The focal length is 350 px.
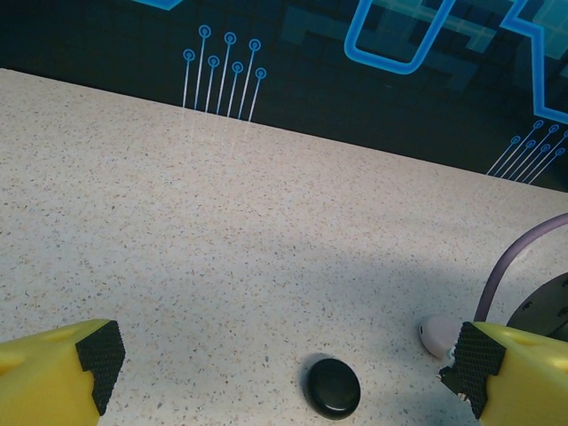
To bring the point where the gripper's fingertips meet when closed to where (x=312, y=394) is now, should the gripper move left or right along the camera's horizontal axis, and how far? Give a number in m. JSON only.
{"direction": "right", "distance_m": 0.023}

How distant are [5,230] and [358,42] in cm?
50.6

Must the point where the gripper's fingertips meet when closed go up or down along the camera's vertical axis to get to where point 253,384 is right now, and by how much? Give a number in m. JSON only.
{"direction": "down", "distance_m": 0.113}

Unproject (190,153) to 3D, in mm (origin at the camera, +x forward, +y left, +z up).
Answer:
(489, 133, 83)

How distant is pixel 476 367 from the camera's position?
3.42 inches

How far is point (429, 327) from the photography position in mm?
369

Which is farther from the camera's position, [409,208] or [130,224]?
[409,208]

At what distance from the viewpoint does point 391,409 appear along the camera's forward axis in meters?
0.311

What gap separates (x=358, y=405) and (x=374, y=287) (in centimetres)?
13.9

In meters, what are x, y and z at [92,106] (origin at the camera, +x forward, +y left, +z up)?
(0.504, 0.281, 0.157)

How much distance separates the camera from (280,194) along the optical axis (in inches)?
18.97

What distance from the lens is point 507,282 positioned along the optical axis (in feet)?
1.590

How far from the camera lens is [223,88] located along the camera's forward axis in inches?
21.85

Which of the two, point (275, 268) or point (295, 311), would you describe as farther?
point (275, 268)

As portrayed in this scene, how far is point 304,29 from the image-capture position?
0.503 meters

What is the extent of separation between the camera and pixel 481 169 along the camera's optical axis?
27.78 inches

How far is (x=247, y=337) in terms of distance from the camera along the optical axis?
1.057 ft

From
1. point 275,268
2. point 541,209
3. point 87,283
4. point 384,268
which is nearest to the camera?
point 87,283

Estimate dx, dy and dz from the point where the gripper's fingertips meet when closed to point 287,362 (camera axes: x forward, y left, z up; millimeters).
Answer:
(223, -2, -103)

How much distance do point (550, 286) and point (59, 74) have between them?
649 mm

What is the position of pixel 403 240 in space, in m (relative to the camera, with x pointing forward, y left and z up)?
(0.487, -0.169, -0.039)

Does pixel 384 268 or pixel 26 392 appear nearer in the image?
pixel 26 392

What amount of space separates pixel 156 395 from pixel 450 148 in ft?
2.090

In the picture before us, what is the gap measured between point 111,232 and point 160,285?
84 millimetres

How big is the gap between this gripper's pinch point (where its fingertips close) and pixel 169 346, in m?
0.241

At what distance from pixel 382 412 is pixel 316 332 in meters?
0.090

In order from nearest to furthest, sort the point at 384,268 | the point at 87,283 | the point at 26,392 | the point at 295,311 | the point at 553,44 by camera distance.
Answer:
the point at 26,392, the point at 87,283, the point at 295,311, the point at 384,268, the point at 553,44
